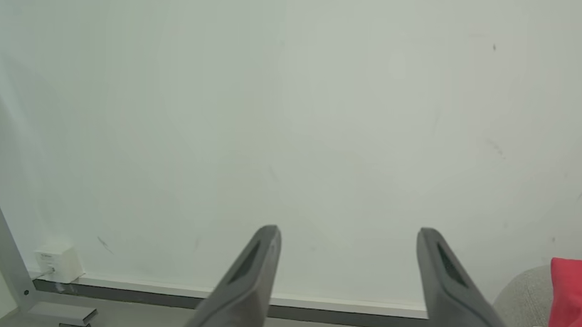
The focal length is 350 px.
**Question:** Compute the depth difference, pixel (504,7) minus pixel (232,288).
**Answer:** 0.430 m behind.

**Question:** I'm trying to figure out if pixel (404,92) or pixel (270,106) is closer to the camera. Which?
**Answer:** That would be pixel (404,92).

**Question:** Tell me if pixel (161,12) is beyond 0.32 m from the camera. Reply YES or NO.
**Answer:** YES

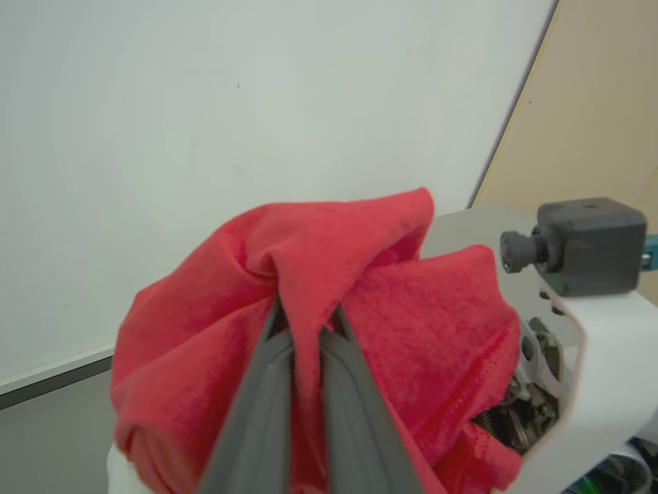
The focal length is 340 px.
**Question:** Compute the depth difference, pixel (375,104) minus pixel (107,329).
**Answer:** 0.318 m behind.

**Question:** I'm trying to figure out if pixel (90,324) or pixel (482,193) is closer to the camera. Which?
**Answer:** That would be pixel (90,324).

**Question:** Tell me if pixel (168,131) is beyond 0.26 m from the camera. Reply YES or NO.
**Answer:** YES

